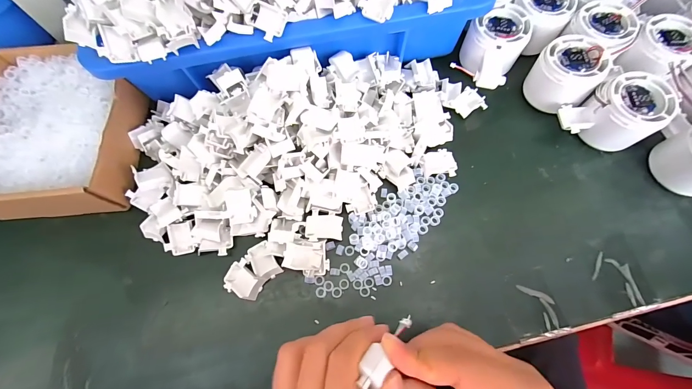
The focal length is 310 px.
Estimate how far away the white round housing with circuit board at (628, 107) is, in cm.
29.2
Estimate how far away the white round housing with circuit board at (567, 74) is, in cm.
30.8
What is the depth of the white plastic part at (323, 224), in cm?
28.2
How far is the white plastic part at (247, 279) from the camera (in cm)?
26.7
